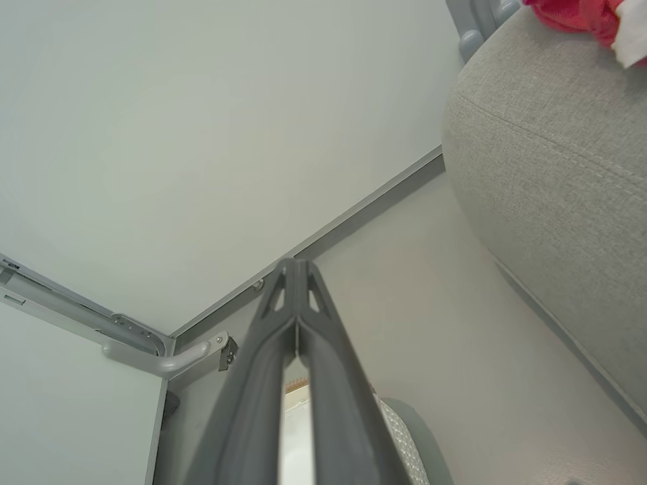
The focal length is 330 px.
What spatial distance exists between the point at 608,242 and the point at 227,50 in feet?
1.731

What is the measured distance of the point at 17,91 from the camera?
17.84 inches

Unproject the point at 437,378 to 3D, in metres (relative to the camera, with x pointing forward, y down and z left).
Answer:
(0.509, 0.201, -0.168)

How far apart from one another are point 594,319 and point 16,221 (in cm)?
87.5

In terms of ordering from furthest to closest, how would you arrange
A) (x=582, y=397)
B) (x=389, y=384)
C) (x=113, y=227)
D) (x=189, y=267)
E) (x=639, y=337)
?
(x=189, y=267) > (x=113, y=227) > (x=389, y=384) > (x=582, y=397) > (x=639, y=337)

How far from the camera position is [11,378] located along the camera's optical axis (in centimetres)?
49.9

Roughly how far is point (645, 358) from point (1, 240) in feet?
3.113

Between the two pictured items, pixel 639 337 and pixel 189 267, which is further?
pixel 189 267

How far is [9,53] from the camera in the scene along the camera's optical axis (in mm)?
421

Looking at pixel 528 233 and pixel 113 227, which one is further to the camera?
pixel 113 227

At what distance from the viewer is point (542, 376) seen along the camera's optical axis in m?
0.439

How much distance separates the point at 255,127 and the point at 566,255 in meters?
0.495

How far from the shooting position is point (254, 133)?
23.20 inches

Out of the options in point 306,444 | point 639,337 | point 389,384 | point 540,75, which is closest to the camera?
point 639,337

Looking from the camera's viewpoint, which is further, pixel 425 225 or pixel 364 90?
pixel 425 225

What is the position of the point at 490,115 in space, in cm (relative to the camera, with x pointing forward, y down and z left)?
(29.3, -10.7, -14.0)

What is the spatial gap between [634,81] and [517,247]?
0.152m

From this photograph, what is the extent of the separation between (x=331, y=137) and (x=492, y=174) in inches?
14.94

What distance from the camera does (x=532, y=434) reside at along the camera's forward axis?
16.18 inches

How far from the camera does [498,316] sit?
512 millimetres

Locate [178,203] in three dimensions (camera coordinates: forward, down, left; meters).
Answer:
(0.639, -0.080, 0.292)

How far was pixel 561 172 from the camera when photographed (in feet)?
0.766

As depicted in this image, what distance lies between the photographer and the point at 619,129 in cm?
20.3
